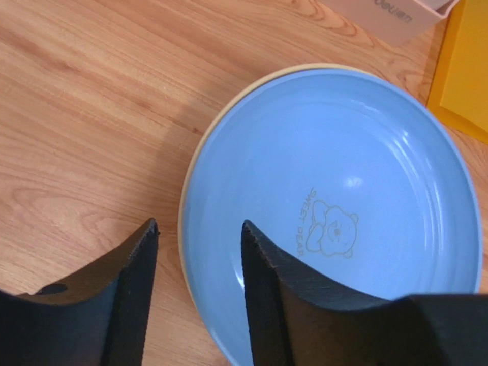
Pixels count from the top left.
Prompt: Suppose the yellow folder gets nudged to the left in the picture; would it end up more centred?
Response: Yes.

Prompt: Is 'go right' good advice for getting the gripper to the yellow folder, judging by the camera view?
Response: Yes.

